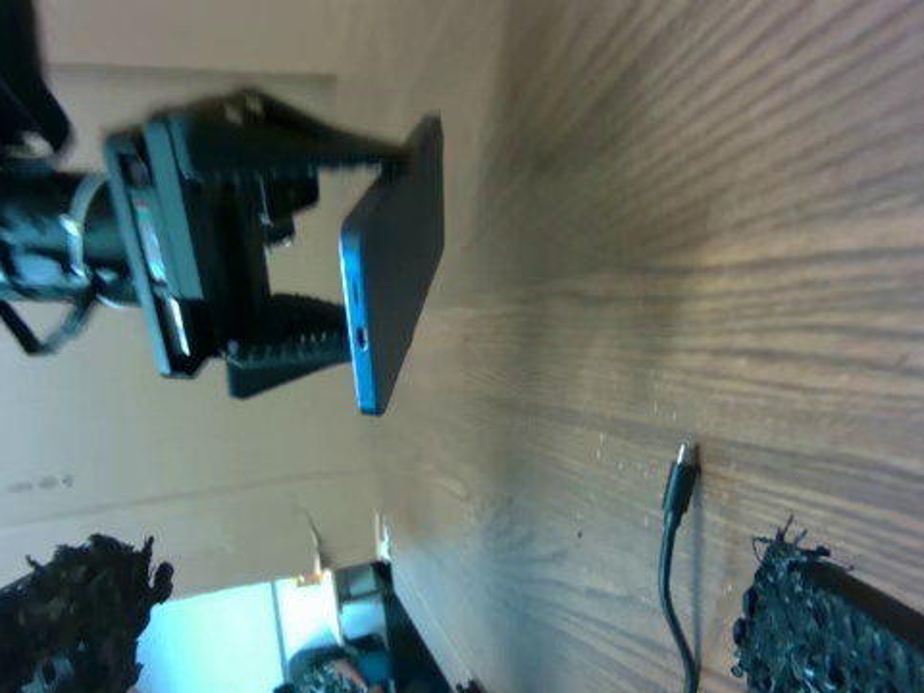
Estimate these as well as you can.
> Check whether the phone near (393, 224) sits less than 0.06 metres away from the jaw tips.
no
